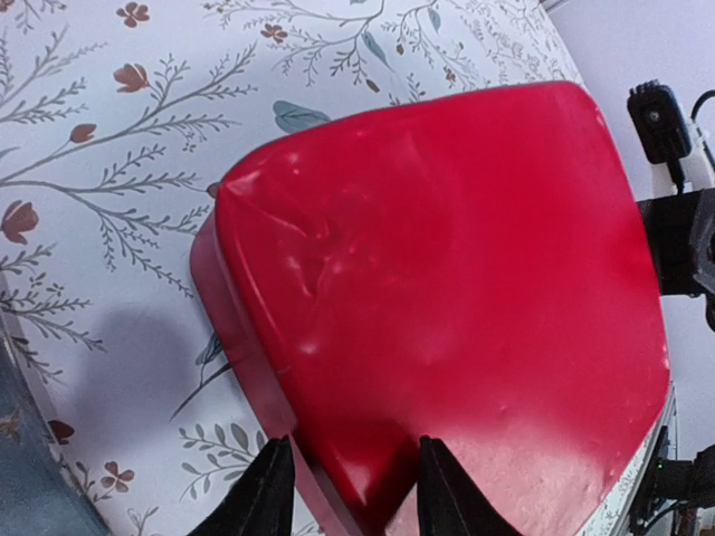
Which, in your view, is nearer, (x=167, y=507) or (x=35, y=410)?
(x=35, y=410)

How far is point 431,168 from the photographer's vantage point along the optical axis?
0.106 m

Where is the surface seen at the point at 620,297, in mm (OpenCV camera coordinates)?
(127, 17, 150)

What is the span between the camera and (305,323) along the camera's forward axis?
82 mm

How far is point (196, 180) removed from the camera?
0.458 feet

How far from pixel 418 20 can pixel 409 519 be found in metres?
0.303

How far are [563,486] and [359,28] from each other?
10.41 inches

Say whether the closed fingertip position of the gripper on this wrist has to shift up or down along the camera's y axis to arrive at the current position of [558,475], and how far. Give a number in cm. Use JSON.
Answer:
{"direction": "down", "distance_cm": 2.9}

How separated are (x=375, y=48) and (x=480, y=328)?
18.9 centimetres

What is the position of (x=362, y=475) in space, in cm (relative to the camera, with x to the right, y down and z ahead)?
(0.2, 5.1, 8.2)

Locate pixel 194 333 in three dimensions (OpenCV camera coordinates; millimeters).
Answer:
(-58, 26, 129)

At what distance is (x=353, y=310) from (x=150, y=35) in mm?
155

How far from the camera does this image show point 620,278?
0.153 m

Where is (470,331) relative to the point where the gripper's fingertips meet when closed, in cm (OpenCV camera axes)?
(3.3, -3.2, 1.0)

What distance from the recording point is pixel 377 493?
83 mm

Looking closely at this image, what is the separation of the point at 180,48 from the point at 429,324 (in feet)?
0.517

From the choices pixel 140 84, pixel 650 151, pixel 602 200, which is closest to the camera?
pixel 140 84

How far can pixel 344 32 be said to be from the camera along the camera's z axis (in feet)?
0.660

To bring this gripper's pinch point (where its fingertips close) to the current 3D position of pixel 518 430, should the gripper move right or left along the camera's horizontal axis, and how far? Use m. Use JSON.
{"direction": "right", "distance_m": 0.053}

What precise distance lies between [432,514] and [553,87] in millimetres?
178

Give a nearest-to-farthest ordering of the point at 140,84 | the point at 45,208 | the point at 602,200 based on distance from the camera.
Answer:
the point at 45,208, the point at 140,84, the point at 602,200

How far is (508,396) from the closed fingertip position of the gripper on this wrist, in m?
0.051

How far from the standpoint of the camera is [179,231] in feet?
0.435

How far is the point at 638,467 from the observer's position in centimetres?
36.5

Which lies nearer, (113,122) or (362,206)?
(362,206)

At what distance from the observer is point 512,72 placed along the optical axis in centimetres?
31.7

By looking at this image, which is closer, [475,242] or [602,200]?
[475,242]
